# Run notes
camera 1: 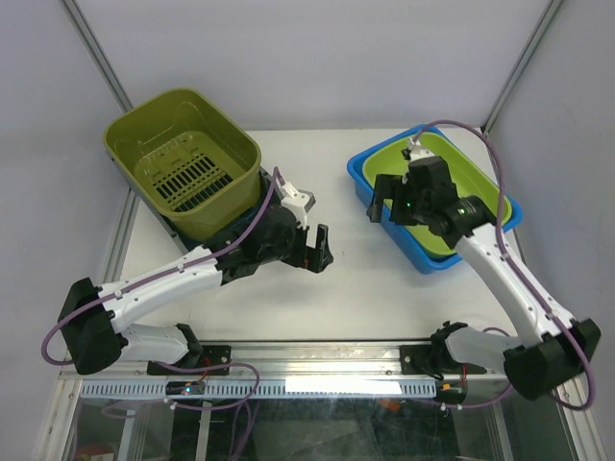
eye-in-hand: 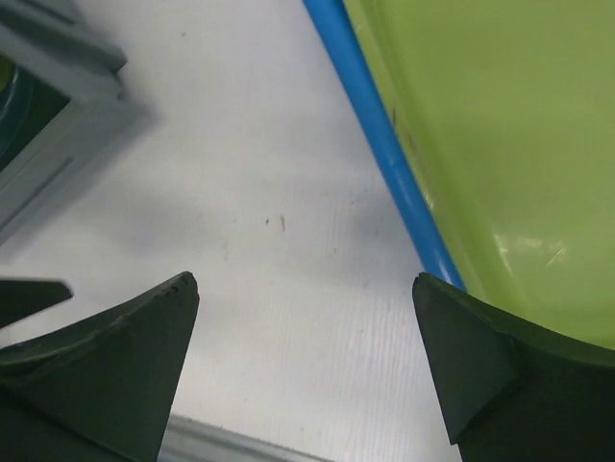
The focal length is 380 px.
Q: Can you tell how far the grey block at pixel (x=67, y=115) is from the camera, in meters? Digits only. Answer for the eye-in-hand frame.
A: 0.316
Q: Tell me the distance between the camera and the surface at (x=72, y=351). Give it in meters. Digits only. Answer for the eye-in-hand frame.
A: 0.073
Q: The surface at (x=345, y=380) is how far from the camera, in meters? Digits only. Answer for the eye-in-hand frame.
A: 0.364
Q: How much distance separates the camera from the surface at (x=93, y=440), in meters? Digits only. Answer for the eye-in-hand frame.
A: 0.078
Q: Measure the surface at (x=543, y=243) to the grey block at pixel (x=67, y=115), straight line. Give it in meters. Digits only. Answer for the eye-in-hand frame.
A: 0.393
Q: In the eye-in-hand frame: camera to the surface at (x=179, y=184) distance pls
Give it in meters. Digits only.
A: 0.392
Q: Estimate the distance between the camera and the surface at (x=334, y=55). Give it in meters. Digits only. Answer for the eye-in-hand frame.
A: 0.213
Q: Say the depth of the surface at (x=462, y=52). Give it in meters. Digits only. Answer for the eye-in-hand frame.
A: 0.272
